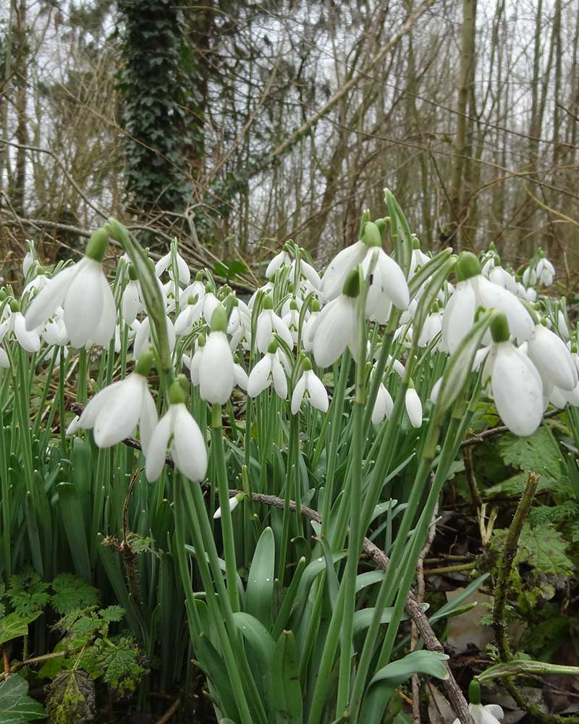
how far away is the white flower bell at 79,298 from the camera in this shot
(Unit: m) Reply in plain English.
The distance between the lens and the white flower bell at 79,298 is 0.235 m.
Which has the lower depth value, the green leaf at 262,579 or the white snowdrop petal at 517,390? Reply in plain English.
In the depth comparison of the green leaf at 262,579 and the white snowdrop petal at 517,390, the closer one is the white snowdrop petal.
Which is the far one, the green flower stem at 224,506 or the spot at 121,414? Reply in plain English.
Of the green flower stem at 224,506 and the spot at 121,414, the one sitting further away is the green flower stem at 224,506.
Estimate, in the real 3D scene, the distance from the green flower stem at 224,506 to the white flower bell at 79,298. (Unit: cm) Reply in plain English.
The Euclidean distance from the green flower stem at 224,506 to the white flower bell at 79,298 measures 7.5 cm.
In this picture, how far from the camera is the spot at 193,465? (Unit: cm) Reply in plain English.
From where the picture was taken, the spot at 193,465 is about 21.5 cm away.
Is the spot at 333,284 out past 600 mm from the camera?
No.
